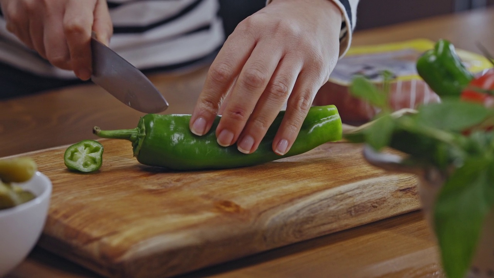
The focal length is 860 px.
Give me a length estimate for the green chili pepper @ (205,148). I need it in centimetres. About 17.9 centimeters
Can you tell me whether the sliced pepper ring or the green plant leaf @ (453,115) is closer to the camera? The green plant leaf
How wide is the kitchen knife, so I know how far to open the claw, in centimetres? About 2.9 centimeters
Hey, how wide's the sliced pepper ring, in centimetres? About 2.9 centimeters
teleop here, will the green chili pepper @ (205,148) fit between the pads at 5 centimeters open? Yes
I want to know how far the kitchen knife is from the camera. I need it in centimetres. About 68.4 centimeters
